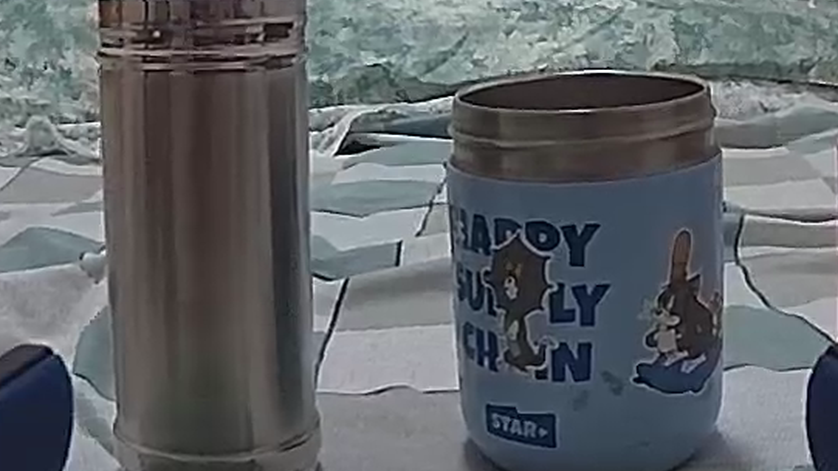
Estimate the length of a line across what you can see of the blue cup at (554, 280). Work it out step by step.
Physical size ≈ 7.7 cm
Opposite edges: (452, 285), (724, 273)
Size in pixels = sqrt((724 - 452)^2 + (285 - 273)^2) = 272 px
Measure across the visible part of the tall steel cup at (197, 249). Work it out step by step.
Physical size ≈ 5.8 cm
Opposite edges: (107, 253), (310, 245)
Size in pixels = sqrt((310 - 107)^2 + (253 - 245)^2) = 203 px
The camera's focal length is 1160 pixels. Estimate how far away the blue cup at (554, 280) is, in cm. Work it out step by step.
Depth = focal length * physical size / size in pixels = 1160 * 7.7 / 272 = 32.8 cm
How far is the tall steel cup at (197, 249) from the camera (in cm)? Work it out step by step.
Depth = focal length * physical size / size in pixels = 1160 * 5.8 / 203 = 33.1 cm
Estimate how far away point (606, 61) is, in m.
1.157
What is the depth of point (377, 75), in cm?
117.1
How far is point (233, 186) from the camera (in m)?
0.312
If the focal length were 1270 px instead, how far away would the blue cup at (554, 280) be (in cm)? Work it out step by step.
Depth = focal length * physical size / size in pixels = 1270 * 7.7 / 272 = 36.0 cm
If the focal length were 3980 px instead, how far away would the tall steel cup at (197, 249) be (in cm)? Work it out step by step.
Depth = focal length * physical size / size in pixels = 3980 * 5.8 / 203 = 113.7 cm
